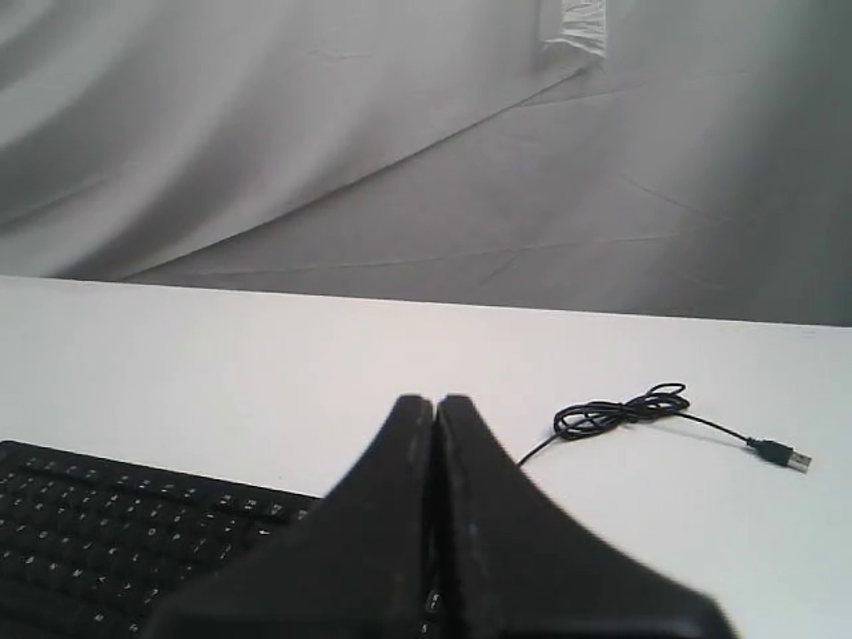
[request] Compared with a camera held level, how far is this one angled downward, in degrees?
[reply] 27
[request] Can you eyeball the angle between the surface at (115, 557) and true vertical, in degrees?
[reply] 87
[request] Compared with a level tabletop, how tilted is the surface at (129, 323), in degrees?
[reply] 0
